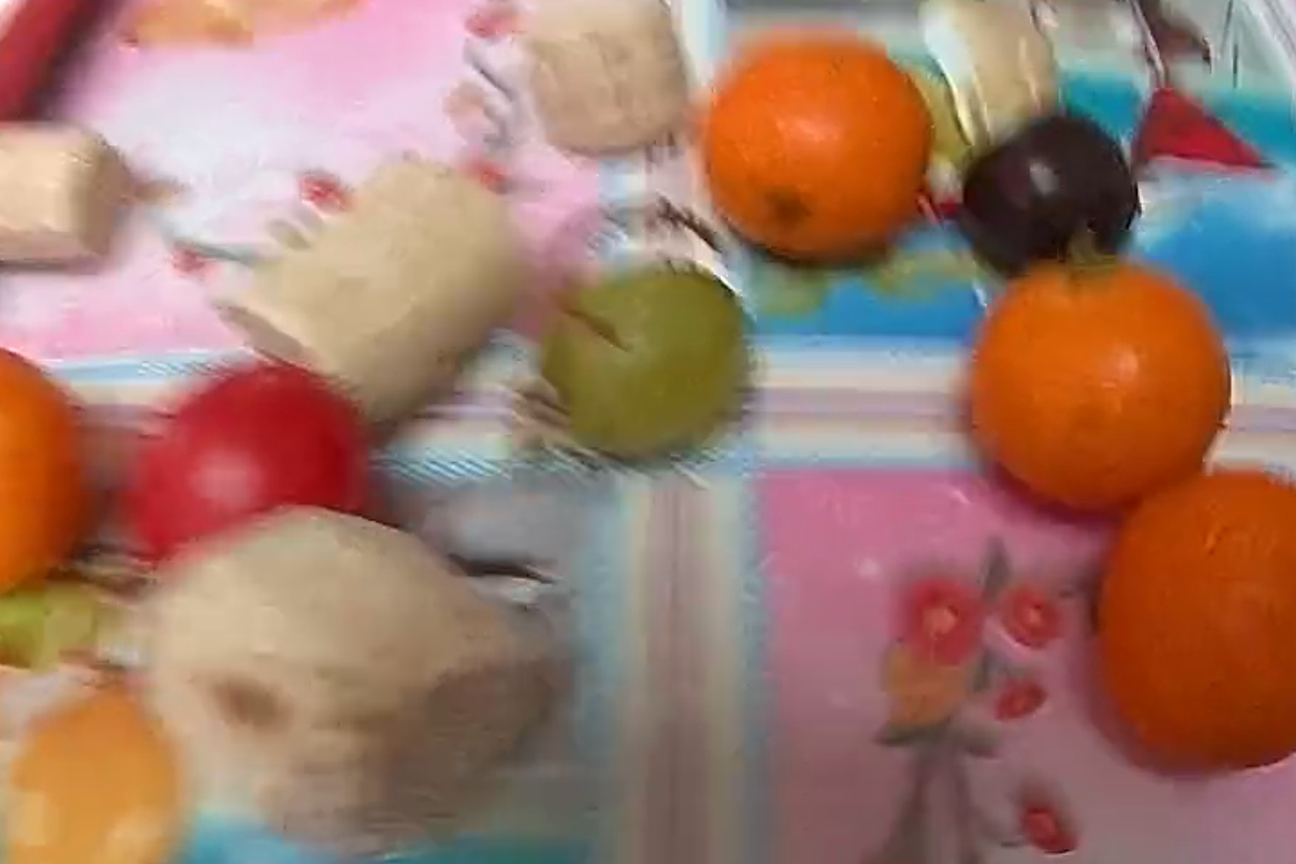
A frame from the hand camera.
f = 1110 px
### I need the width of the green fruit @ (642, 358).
2.6 cm

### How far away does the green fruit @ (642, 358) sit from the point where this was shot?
13.3 cm

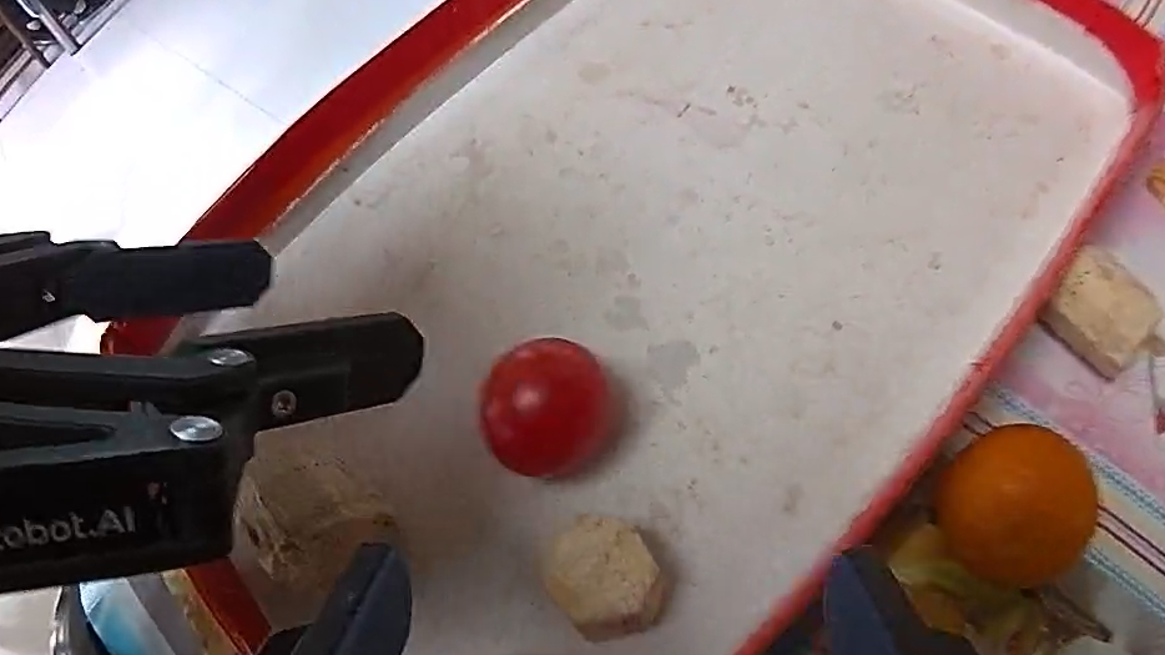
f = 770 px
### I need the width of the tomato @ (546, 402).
3.0 cm

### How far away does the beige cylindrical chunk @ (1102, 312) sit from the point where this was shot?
15.6 cm

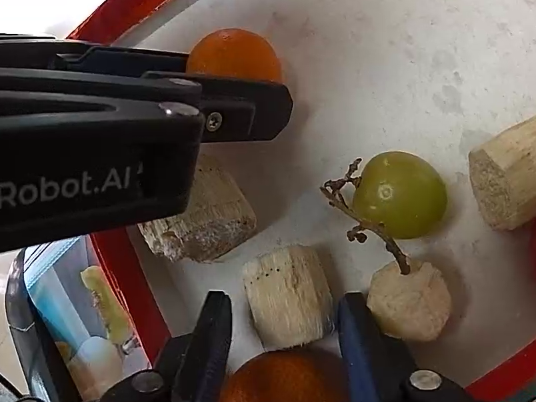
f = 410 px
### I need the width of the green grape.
2.7 cm

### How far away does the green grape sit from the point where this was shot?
10.9 cm

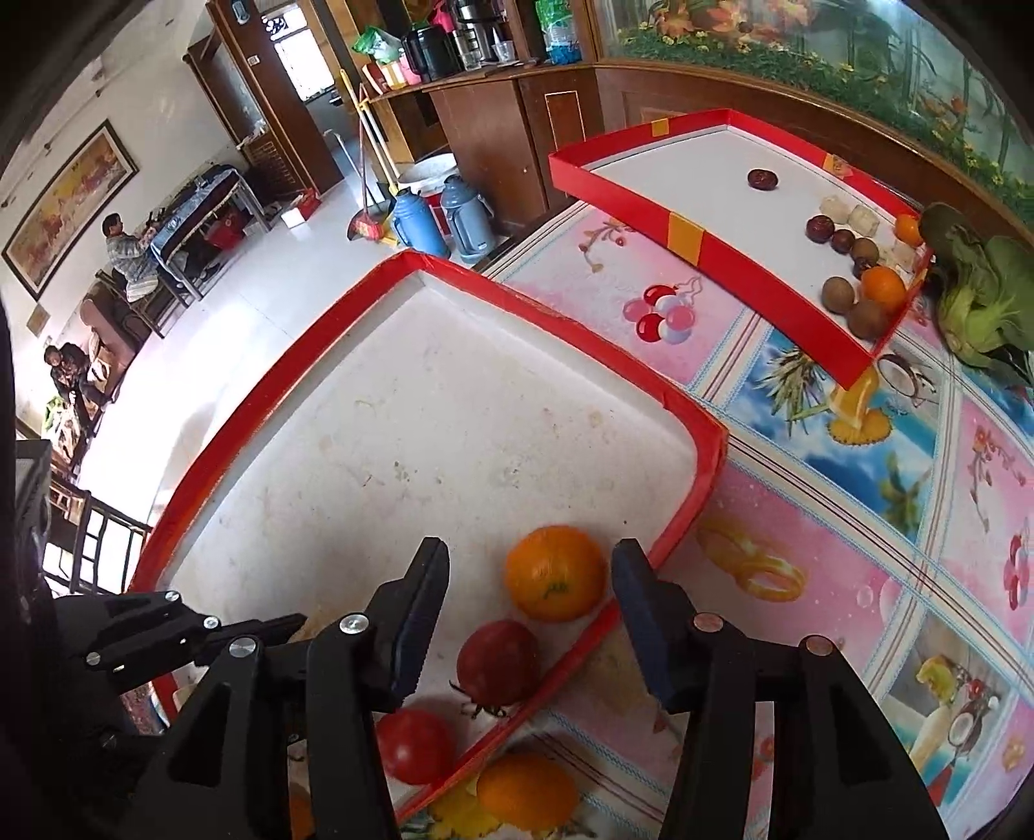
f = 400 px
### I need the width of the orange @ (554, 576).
3.5 cm

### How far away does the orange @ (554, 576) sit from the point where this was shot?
12.5 cm

